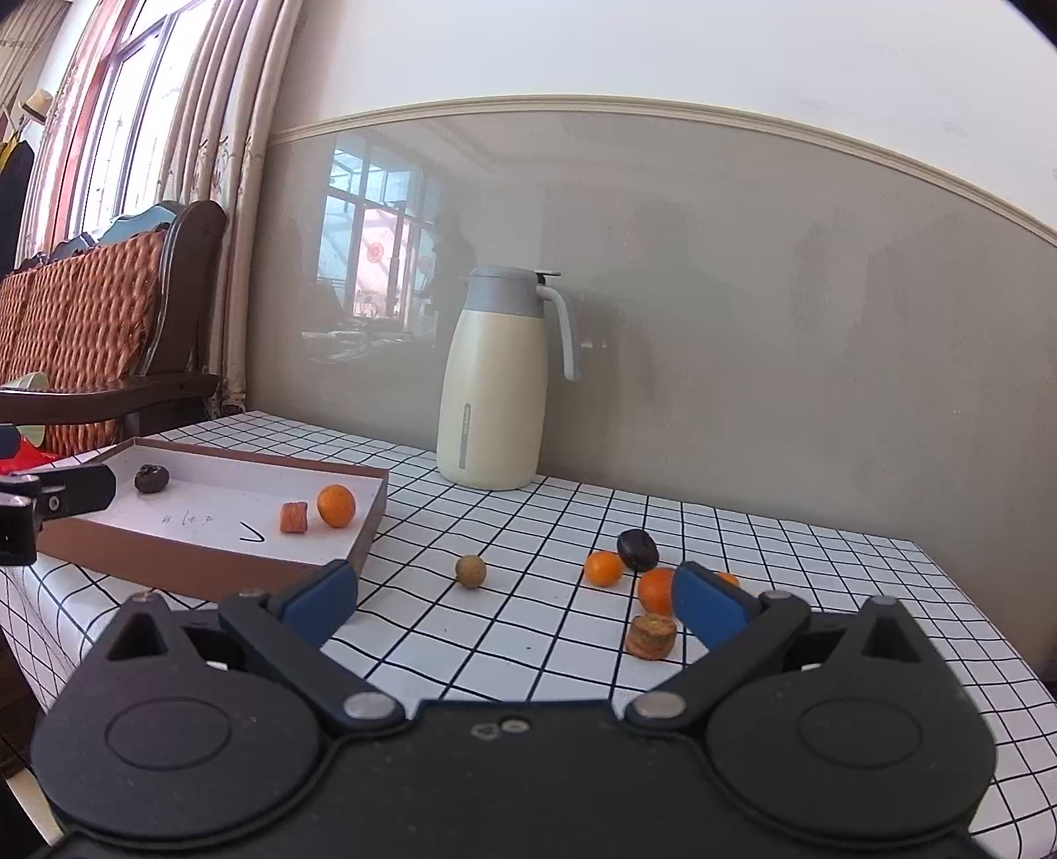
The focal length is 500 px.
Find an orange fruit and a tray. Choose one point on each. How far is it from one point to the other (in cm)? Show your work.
Orange fruit: at (335, 505), depth ~ 43.8 cm
Tray: at (166, 541), depth ~ 28.3 cm
Gap in the image plane ~ 8.1 cm
Depth gap = 43.8 - 28.3 = 15.5 cm
Distance = sqrt(gap in the image plane**2 + depth gap**2) = sqrt(8.1**2 + 15.5**2) = 17.5 cm
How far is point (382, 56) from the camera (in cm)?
68.1
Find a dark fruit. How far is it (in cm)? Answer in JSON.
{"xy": [636, 547], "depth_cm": 43.9}
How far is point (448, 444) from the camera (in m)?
0.612
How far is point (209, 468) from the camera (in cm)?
47.6
